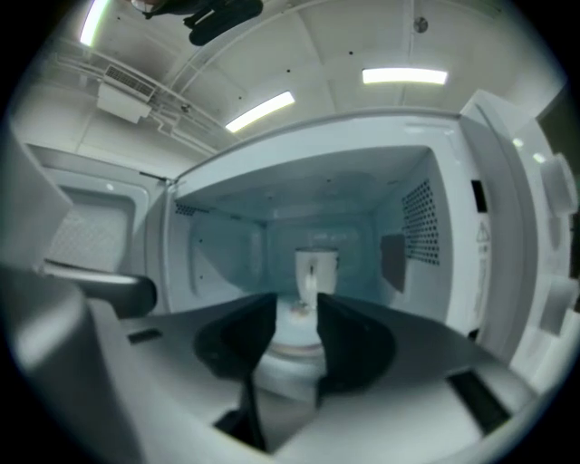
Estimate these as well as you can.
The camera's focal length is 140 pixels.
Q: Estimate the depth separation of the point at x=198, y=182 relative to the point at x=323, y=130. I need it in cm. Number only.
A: 4.7
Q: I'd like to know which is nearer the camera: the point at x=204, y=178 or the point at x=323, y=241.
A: point at x=204, y=178
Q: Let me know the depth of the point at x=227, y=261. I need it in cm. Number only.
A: 27.1
